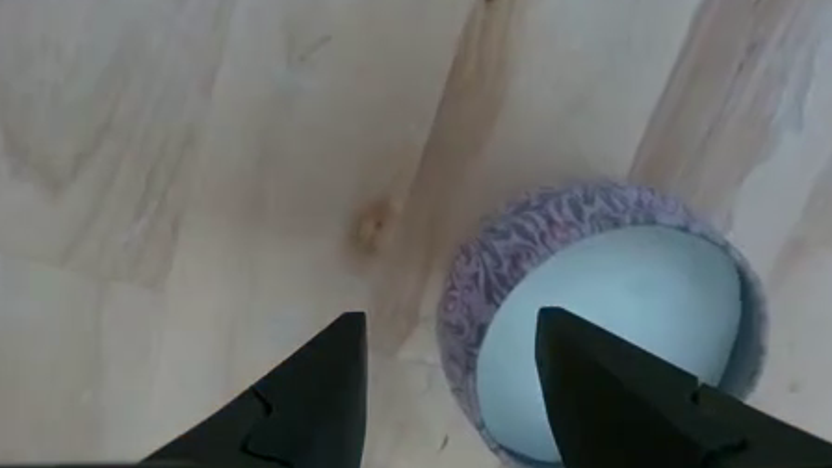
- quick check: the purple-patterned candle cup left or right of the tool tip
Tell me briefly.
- Relative to my fingers, the purple-patterned candle cup is on my right.
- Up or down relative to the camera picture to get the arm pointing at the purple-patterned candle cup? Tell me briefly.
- In the gripper's camera frame, the direction toward the purple-patterned candle cup is up.
